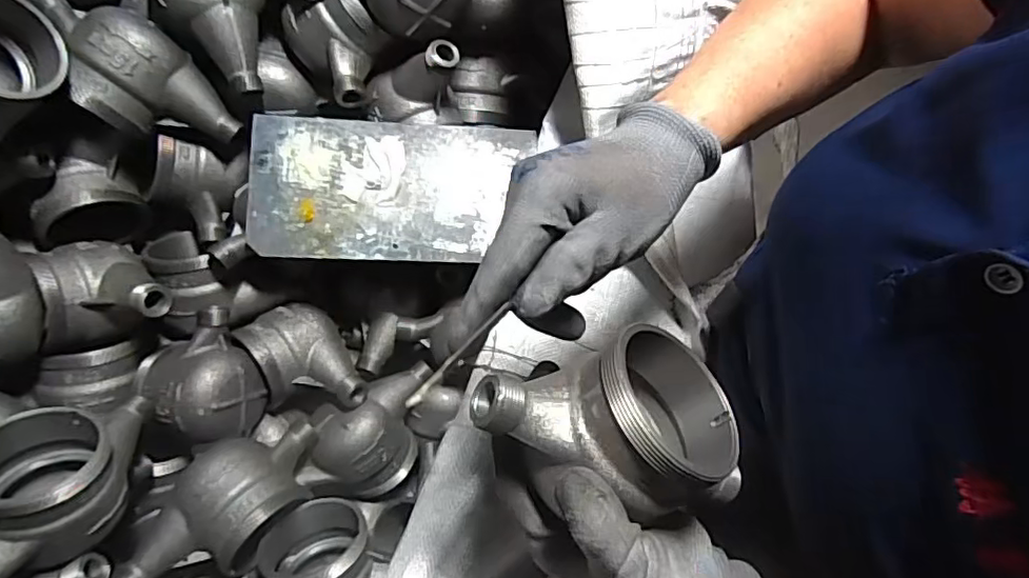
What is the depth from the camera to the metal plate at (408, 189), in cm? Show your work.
Edge pixels: (251, 137), (534, 152)
Actual size across the view ≈ 24.5 cm
Size in pixels = √((534 - 251)² + (152 - 137)²) = 283 px
Focal length ≈ 610 px
Depth = focal length × actual size / size in pixels = 610 × 24.5 / 283 = 52.8 cm
